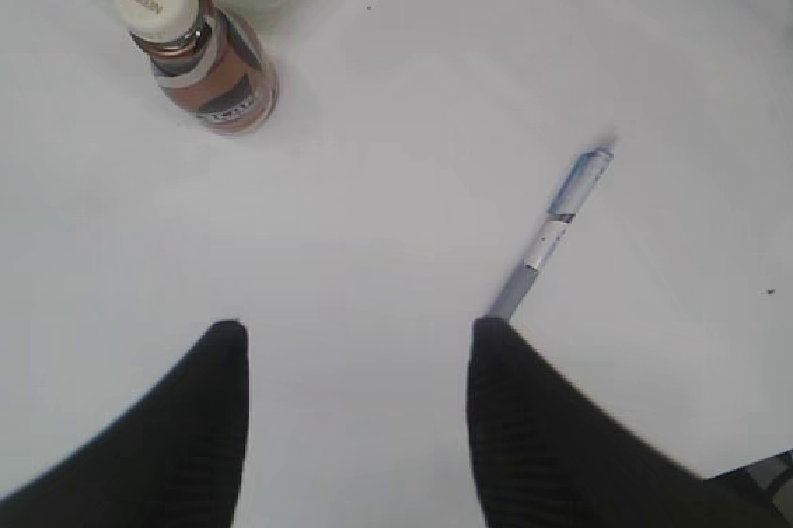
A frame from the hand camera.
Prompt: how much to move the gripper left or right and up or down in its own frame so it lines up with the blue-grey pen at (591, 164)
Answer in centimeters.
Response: Aligning the claw with the blue-grey pen at (591, 164) in the tool frame takes 14.2 centimeters to the right and 6.2 centimeters down.

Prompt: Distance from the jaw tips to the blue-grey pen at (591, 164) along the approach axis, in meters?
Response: Around 0.290 meters to go.

